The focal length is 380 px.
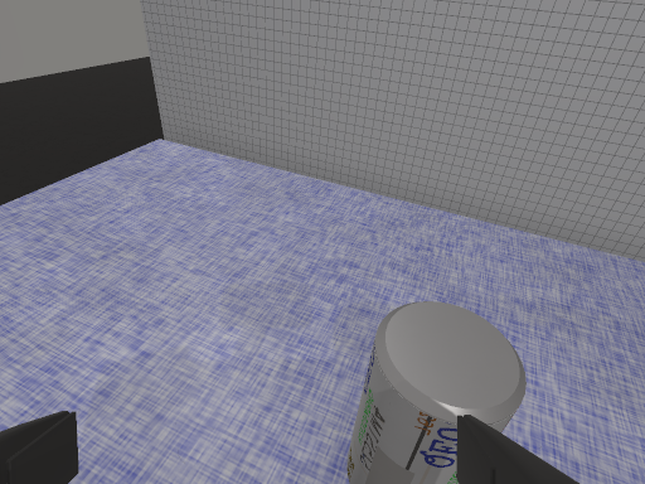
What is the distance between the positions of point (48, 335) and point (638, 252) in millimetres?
641

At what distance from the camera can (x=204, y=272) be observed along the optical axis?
0.378 m

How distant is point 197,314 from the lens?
1.090 ft

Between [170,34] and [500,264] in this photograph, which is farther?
[170,34]

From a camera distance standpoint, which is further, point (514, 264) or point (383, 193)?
point (383, 193)

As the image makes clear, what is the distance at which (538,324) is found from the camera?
353mm

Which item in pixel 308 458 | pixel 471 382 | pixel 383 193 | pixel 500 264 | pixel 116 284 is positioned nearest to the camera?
pixel 471 382

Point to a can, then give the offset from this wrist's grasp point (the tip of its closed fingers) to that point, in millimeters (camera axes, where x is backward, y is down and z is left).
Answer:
(428, 392), offset (-44, 4, -58)

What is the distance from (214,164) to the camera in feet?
1.917

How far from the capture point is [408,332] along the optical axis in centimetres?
17.2

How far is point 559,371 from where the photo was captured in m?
0.311

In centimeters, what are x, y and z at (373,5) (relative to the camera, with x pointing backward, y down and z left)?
(-44.3, -27.8, -6.0)

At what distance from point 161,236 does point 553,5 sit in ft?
1.568

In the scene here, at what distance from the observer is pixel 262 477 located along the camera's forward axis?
23.0 cm

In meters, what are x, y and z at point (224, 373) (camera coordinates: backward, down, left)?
(-0.286, 0.100, 0.074)

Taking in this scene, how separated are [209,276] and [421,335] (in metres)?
0.257

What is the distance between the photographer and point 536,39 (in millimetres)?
400

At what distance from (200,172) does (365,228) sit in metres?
0.268
